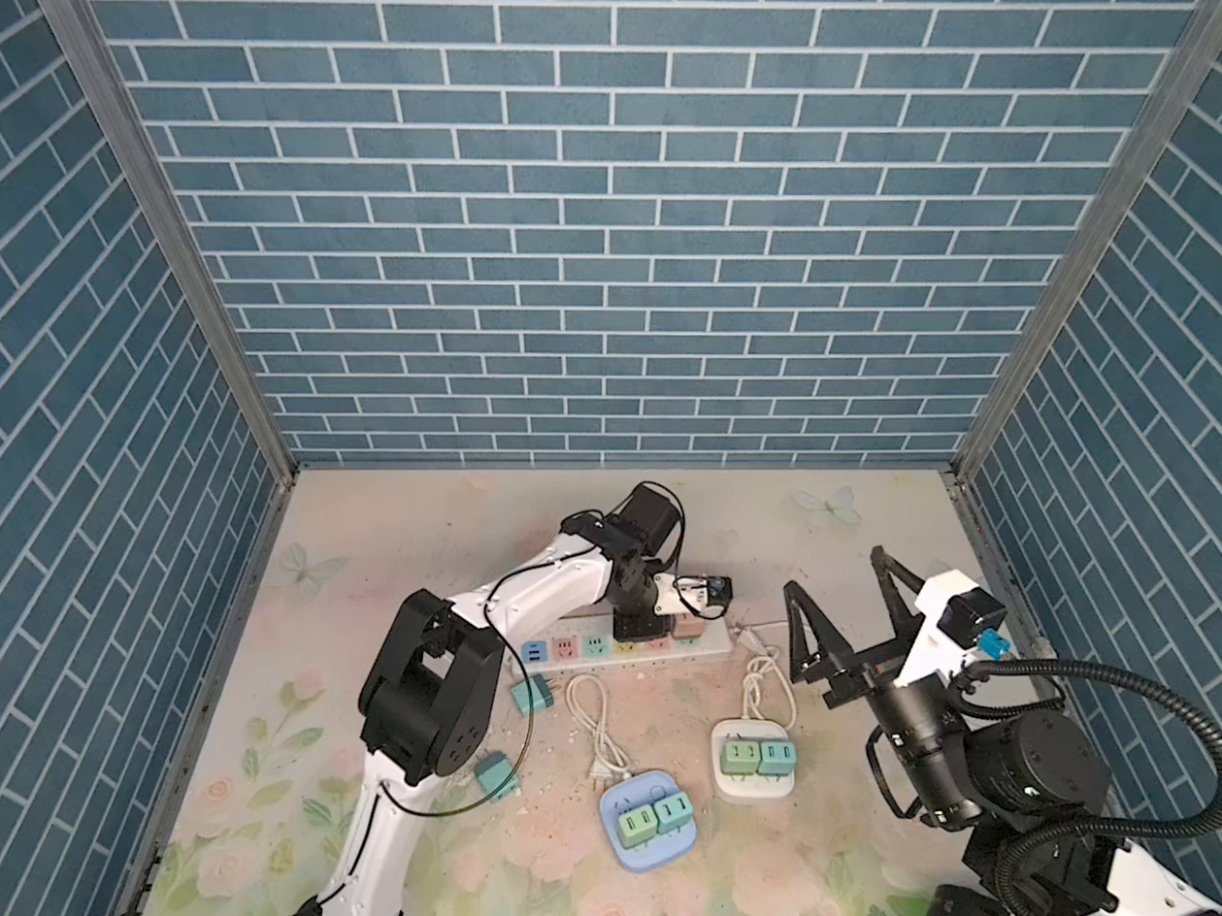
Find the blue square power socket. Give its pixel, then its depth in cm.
(673, 847), 81.3 cm
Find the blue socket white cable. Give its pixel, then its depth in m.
(588, 695), 0.965 m
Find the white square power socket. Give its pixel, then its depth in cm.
(781, 786), 85.7 cm
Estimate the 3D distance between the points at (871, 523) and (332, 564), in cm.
86.0
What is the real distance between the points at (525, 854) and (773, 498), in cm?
67.7
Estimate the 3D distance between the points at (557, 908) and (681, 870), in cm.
14.7
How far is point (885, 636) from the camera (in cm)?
102.5
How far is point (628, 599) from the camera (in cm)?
82.1
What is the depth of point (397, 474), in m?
1.24
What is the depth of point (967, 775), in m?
0.49
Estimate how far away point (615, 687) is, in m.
0.96
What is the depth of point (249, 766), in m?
0.90
